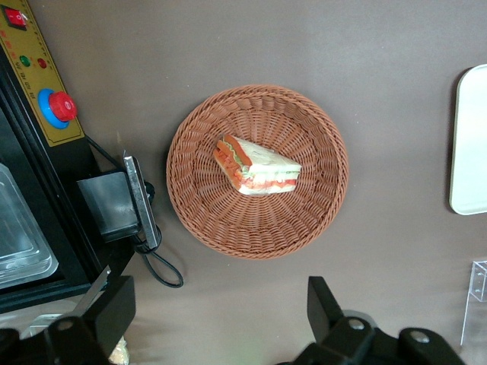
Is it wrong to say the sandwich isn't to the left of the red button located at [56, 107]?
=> No.
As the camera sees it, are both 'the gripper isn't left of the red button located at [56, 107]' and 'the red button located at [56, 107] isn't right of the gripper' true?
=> Yes.
